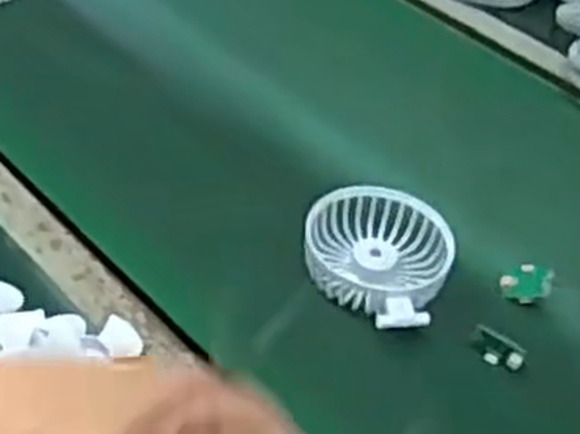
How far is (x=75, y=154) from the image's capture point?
2.684ft

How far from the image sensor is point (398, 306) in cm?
61.8

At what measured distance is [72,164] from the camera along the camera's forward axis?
818mm

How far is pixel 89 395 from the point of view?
1.063 ft

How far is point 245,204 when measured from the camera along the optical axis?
0.812 metres

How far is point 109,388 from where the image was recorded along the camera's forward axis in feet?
1.067

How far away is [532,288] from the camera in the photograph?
0.667 meters

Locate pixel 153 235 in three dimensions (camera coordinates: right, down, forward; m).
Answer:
(-0.110, 0.015, 0.817)

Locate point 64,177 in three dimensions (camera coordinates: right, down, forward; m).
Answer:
(-0.183, -0.032, 0.819)

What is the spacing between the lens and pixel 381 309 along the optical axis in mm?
619

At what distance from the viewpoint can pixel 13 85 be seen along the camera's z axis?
0.817 m
